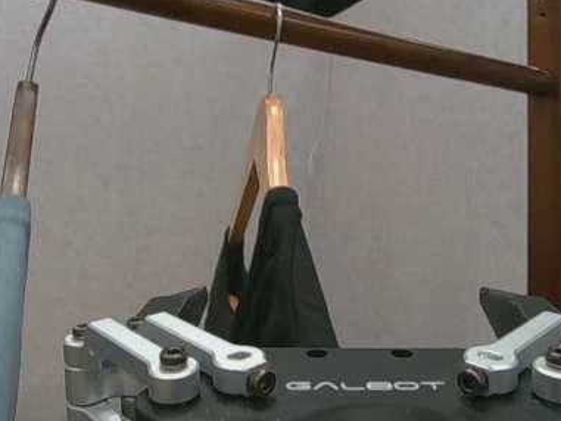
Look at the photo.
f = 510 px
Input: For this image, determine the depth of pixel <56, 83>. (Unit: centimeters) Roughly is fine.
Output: It's roughly 103 centimeters from the lens.
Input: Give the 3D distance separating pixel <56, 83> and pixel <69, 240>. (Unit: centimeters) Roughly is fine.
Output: Around 32 centimeters, point to point.
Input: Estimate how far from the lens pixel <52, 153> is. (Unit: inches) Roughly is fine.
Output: 41 inches from the camera.
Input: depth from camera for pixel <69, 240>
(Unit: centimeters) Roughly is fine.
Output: Its depth is about 107 centimeters.
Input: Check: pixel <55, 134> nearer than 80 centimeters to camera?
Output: no
